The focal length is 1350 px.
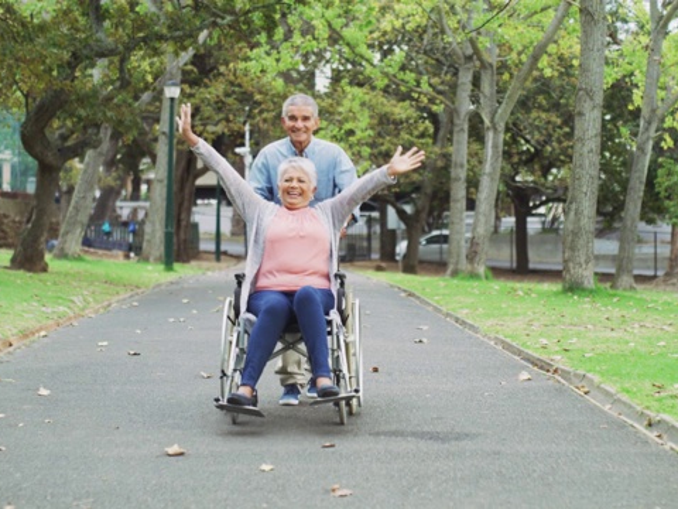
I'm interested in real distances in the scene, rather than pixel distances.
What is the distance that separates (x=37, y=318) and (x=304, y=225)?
8.85 m

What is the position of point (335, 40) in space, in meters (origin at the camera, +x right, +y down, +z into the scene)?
(-0.11, -6.47, 40.75)

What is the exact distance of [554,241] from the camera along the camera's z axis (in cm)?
6071

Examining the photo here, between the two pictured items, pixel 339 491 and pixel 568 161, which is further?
pixel 568 161

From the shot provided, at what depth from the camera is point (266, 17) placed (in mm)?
23408

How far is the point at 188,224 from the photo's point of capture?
4669cm

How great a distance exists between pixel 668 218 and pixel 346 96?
10059mm

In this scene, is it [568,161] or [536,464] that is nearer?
[536,464]

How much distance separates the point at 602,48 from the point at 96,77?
14397 mm

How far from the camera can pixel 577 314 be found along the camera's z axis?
1851cm

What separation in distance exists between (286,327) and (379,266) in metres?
43.7

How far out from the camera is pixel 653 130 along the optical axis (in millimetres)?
28103

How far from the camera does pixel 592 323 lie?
1701 centimetres

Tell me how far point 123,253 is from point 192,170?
381 cm

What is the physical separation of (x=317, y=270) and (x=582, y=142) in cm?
1504

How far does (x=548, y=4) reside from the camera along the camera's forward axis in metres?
28.7

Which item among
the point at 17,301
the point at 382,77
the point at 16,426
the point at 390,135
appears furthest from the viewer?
the point at 390,135

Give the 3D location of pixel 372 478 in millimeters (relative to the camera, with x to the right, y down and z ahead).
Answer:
(166, 1118, 6726)

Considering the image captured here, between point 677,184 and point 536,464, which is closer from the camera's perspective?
point 536,464

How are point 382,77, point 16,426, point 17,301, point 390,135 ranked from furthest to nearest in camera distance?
point 390,135, point 382,77, point 17,301, point 16,426

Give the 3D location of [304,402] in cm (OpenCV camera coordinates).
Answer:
(-24, 104, 945)

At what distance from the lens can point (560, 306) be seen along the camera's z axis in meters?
20.3

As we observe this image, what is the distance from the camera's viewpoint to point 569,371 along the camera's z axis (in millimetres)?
11185
